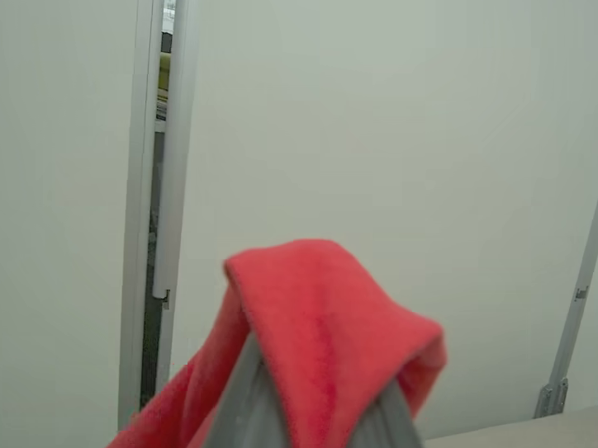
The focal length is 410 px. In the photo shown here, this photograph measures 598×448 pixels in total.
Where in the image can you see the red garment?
(327, 298)

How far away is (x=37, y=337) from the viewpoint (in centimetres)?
55.6

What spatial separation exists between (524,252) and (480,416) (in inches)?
16.53

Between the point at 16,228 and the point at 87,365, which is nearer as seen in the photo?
the point at 16,228

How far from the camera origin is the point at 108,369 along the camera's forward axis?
0.604m

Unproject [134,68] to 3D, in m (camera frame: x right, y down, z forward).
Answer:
(-0.214, -0.202, 0.536)

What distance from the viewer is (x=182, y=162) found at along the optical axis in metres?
0.578

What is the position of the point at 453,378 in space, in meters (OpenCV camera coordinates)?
(0.346, 0.347, 0.876)

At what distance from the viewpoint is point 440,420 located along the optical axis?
2.941ft

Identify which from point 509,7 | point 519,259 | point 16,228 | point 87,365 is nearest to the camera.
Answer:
point 16,228

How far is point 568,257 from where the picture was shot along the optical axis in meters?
0.928

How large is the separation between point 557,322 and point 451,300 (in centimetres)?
37.9

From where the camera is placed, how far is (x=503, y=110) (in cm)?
75.4

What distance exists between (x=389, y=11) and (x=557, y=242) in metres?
0.652

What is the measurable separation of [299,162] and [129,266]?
0.294m

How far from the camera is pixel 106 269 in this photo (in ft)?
1.883

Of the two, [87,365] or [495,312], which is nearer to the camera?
[87,365]

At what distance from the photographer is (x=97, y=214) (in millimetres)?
555
